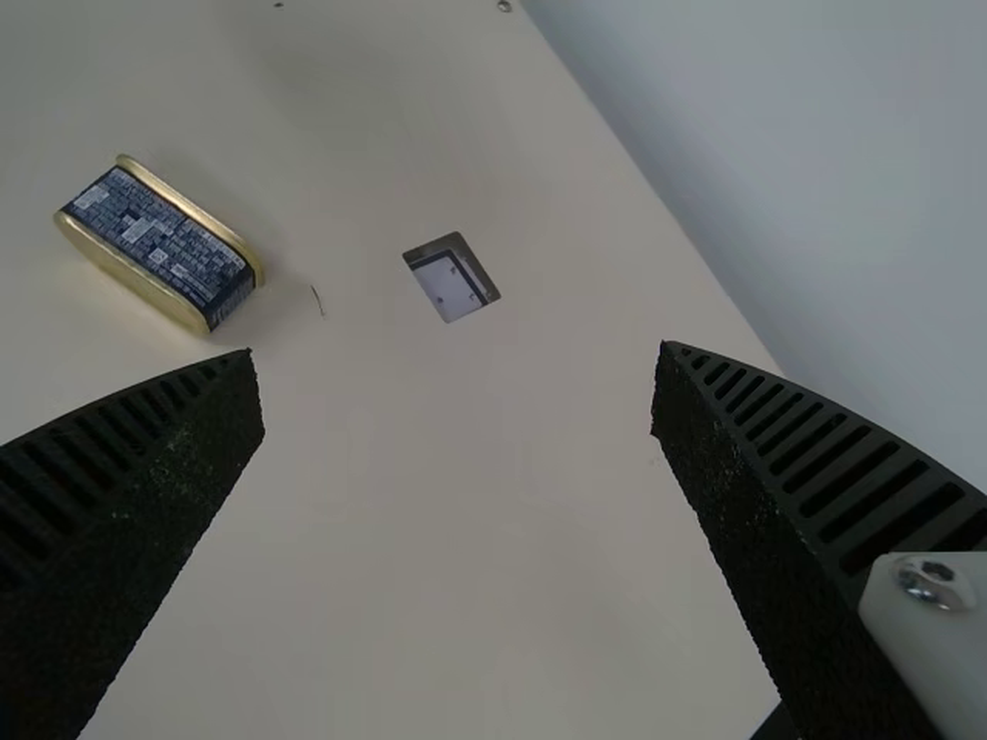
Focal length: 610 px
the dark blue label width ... 3.7cm.
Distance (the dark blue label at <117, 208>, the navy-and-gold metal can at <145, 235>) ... 2.2cm.
